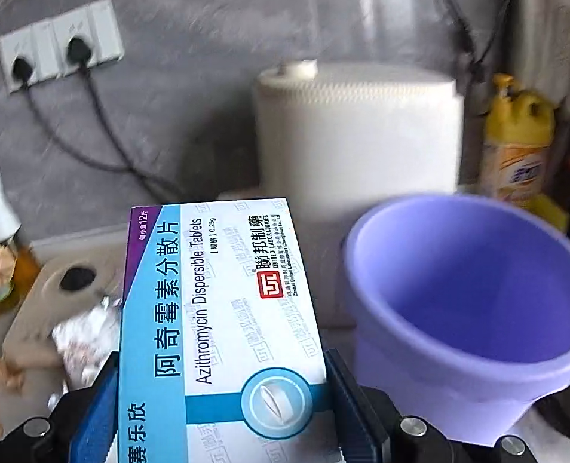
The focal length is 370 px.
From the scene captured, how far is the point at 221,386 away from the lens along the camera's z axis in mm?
97

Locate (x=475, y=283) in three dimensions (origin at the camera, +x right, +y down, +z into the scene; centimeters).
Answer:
(18.4, 4.5, 31.5)

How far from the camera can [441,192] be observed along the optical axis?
30.2 centimetres

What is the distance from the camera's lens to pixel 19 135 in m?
0.422

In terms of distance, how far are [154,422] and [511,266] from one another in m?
0.314

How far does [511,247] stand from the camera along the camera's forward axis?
0.924ft

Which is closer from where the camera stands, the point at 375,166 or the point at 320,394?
the point at 320,394

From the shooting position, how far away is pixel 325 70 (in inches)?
14.81

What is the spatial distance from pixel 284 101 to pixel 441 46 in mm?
359

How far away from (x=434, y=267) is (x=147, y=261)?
0.906 ft

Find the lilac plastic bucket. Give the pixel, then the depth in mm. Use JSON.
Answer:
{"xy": [474, 305], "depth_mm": 321}

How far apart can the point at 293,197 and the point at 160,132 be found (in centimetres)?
25.5

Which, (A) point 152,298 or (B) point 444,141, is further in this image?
(B) point 444,141

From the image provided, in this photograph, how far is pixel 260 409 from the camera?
95 mm

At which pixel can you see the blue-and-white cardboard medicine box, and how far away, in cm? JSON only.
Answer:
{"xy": [223, 341], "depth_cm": 10.6}

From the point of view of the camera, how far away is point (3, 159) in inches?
16.95

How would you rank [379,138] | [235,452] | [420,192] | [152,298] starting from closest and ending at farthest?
[235,452]
[152,298]
[379,138]
[420,192]

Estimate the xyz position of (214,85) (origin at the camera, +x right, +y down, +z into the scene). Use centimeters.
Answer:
(-8.8, -19.6, 45.9)

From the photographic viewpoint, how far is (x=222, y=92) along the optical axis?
0.465 meters
